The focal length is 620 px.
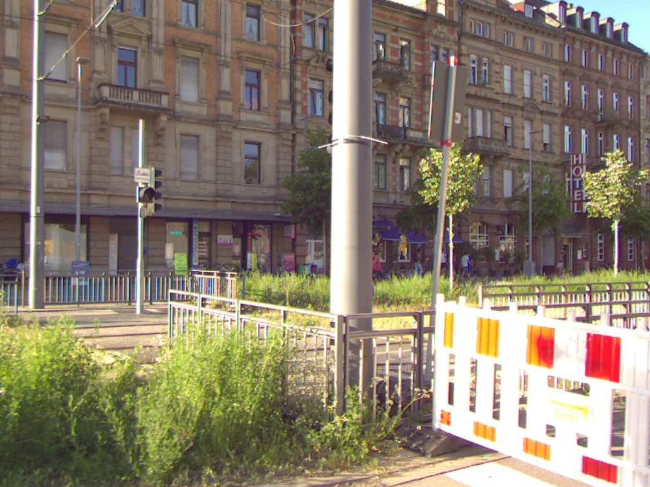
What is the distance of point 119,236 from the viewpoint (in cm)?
2997

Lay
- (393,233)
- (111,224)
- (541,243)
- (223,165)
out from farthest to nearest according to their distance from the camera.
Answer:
(541,243) → (393,233) → (223,165) → (111,224)

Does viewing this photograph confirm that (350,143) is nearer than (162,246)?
Yes

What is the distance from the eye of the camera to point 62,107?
27934 millimetres

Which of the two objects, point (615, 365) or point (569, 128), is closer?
point (615, 365)

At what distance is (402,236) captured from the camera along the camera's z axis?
1686 inches

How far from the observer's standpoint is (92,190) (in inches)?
1125

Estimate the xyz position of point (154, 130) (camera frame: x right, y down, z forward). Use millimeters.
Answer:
(-8542, -5472, 30289)

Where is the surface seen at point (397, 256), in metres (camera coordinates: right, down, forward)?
(4.62, 0.82, 41.91)

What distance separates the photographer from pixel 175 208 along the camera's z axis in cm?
2951

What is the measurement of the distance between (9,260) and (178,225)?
29.8 feet

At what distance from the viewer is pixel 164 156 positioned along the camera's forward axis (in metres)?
31.3

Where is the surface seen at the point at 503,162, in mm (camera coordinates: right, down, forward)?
(13019, -5766, 48347)

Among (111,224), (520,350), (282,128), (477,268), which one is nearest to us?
(520,350)

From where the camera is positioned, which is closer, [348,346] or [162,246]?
[348,346]

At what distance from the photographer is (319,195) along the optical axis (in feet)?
102

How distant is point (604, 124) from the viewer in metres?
56.4

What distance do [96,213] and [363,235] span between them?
26036 millimetres

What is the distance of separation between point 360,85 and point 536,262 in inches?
1563

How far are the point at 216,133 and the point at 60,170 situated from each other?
8.69m

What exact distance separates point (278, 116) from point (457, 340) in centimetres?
3191

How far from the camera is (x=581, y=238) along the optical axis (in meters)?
54.7

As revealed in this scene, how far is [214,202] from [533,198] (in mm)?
21508
